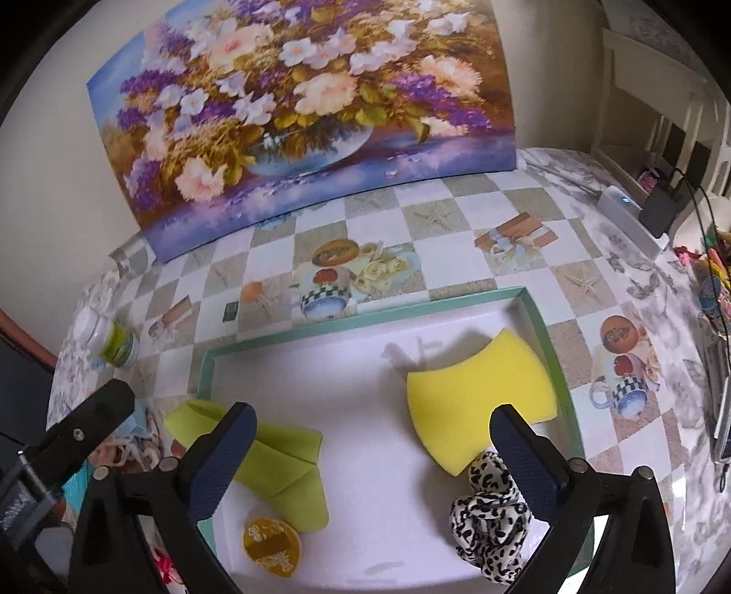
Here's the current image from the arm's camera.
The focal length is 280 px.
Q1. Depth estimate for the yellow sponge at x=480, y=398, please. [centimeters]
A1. About 17.0 cm

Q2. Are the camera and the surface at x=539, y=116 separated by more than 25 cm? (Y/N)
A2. Y

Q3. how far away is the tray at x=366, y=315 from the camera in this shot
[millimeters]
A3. About 223 mm

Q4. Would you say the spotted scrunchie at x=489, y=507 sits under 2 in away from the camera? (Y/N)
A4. N

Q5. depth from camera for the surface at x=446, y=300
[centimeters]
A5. About 21.7 cm

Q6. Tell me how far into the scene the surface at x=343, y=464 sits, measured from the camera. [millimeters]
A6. About 193 mm

